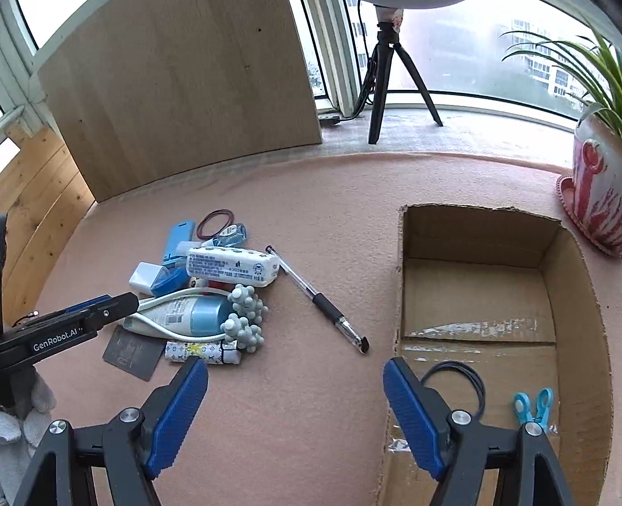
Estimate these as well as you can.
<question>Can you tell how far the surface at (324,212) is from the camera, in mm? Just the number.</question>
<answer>314</answer>
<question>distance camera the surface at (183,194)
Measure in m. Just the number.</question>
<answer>0.417</answer>
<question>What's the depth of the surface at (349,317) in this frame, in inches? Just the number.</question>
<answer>9.1</answer>
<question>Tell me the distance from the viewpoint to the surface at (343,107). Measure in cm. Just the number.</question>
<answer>46.1</answer>
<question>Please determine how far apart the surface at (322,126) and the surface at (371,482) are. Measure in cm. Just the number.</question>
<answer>50.8</answer>
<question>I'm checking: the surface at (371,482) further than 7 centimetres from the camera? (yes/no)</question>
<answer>Yes</answer>
